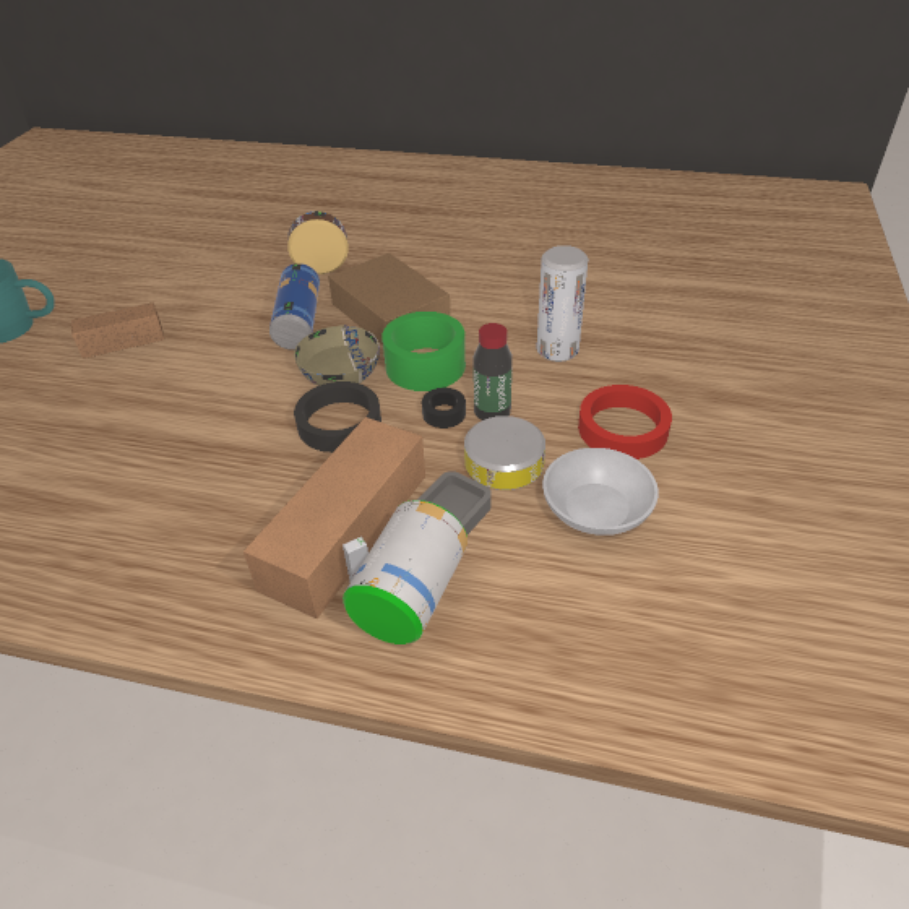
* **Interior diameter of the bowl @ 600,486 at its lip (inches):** 4.1
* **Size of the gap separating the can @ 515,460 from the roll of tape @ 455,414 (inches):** 1.6
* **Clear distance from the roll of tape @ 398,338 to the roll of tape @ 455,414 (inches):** 0.8
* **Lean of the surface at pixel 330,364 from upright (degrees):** 90
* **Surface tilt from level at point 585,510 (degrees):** 0
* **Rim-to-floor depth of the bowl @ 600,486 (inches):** 1.1
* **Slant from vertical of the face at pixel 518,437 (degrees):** 90
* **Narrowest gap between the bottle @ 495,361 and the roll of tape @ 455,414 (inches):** 0.4
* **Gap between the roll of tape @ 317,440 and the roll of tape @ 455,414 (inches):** 1.9
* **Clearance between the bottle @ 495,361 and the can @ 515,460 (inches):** 1.0
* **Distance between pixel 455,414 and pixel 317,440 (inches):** 6.1
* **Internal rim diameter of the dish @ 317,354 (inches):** 4.0
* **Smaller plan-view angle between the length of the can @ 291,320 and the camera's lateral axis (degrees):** 87
